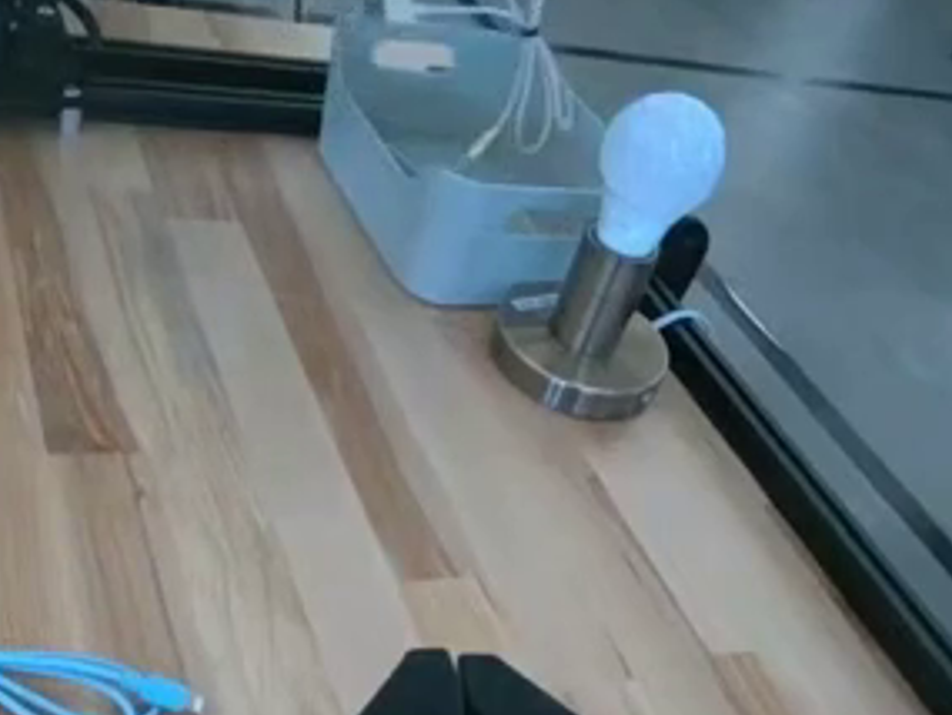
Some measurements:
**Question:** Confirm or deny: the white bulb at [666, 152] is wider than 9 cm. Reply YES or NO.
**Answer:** NO

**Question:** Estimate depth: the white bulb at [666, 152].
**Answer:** 503 mm

